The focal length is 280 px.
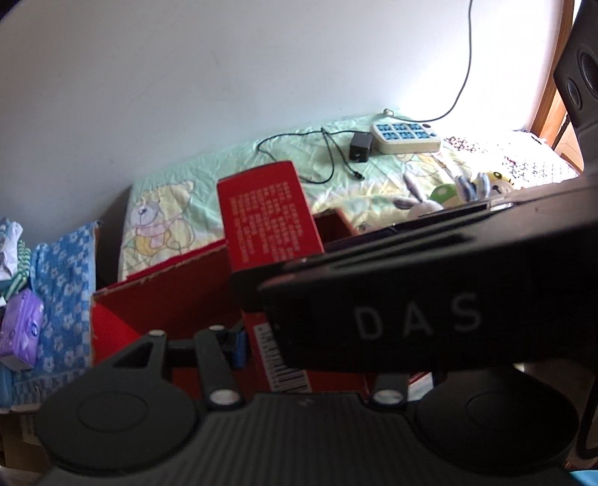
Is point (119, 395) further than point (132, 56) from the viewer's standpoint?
No

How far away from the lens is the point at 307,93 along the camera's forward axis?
0.62m

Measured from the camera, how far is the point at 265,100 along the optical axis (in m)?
0.61

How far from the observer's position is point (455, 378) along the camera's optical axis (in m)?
0.06

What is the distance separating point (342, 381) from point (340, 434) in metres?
0.07

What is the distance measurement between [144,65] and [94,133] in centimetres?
22.3

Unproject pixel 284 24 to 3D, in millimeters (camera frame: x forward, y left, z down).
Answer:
(480, 36, -513)

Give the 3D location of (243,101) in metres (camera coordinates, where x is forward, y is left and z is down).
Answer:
(0.597, 0.139, -0.358)

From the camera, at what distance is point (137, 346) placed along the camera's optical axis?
0.08 meters

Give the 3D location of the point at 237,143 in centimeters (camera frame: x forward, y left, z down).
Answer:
(67.4, 16.3, -27.4)

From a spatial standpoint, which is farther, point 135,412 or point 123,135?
point 123,135

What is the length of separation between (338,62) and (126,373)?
72.6 centimetres

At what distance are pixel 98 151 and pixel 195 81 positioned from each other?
12.76 inches

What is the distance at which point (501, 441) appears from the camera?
0.117ft

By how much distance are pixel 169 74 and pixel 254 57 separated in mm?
203

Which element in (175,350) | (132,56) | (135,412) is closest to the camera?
(135,412)

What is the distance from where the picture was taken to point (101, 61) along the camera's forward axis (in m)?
0.41

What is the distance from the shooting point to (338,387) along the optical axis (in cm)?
11.3

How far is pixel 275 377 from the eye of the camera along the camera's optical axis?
0.11 meters

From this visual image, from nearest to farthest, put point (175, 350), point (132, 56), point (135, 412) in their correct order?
point (135, 412) < point (175, 350) < point (132, 56)

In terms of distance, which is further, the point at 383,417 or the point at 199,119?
the point at 199,119

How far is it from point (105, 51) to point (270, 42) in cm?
39.9

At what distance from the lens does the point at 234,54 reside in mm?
509
